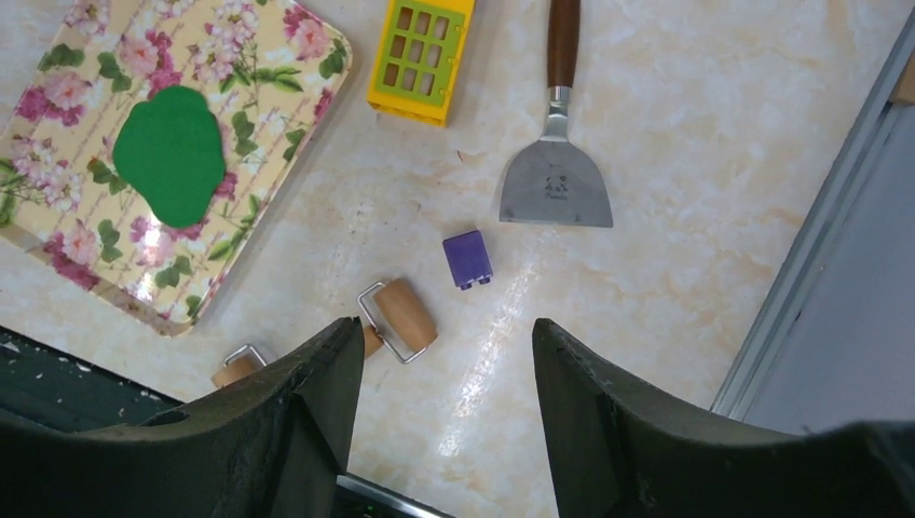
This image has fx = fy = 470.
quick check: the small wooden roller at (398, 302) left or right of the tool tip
left
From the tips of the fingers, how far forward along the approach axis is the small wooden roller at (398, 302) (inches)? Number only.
5.6
